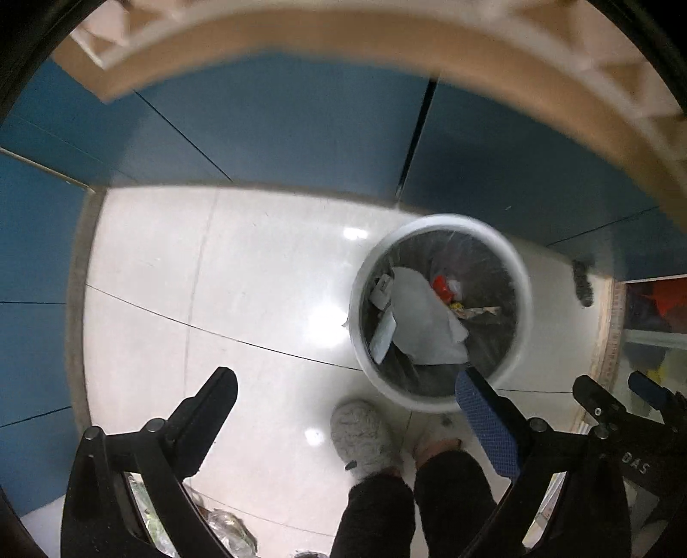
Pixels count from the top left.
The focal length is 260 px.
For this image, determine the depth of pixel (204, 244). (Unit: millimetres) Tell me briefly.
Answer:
From where the picture was taken, pixel (204, 244) is about 593 mm away.
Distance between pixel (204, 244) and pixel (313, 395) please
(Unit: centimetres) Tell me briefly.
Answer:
The vector from pixel (204, 244) to pixel (313, 395) has a length of 45.6 cm.
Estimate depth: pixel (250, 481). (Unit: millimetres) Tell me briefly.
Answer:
Pixel (250, 481) appears at a camera distance of 569 mm.
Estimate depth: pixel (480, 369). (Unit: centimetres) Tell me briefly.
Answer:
The camera sees pixel (480, 369) at a depth of 33.1 cm.
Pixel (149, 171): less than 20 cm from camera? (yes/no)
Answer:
no
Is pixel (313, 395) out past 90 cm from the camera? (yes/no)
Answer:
no
